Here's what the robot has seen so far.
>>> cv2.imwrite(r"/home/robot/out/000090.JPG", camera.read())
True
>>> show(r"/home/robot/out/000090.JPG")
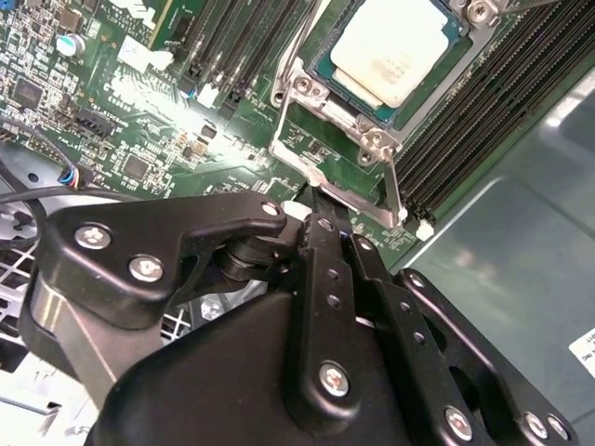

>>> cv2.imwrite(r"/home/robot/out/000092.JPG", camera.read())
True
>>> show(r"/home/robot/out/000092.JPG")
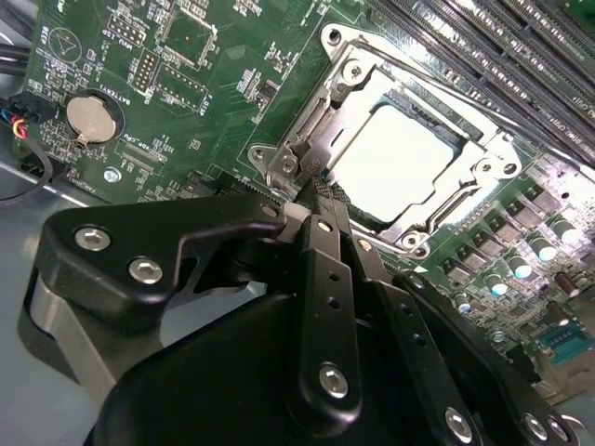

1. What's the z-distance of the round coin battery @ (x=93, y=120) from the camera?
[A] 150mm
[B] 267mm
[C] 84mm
A
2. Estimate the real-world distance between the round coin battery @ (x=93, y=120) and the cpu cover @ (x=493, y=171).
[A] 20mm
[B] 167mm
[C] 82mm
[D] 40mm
B
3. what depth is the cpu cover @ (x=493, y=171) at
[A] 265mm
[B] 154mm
B
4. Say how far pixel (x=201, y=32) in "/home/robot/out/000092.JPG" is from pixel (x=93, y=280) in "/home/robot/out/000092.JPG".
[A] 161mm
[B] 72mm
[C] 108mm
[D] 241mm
C
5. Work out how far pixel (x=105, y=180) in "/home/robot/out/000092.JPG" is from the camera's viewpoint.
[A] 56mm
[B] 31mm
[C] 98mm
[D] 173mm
D
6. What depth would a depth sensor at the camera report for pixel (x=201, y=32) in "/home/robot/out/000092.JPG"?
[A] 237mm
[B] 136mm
B
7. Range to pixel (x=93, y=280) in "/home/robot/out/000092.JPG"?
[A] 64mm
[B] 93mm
A
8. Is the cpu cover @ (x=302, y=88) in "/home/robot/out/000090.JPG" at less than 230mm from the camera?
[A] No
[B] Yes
B
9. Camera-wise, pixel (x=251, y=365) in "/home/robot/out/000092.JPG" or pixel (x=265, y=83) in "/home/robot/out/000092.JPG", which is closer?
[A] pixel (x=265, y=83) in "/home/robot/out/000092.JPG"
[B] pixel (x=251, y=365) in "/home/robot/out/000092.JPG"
B
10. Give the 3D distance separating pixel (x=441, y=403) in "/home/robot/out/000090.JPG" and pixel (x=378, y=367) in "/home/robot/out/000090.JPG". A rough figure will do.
15mm
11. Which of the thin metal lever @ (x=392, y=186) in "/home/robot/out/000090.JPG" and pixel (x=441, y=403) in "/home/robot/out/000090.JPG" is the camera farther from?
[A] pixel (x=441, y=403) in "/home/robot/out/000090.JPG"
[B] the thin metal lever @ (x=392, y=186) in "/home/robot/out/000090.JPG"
B
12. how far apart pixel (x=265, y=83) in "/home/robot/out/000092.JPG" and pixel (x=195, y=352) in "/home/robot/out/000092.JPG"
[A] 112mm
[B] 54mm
A
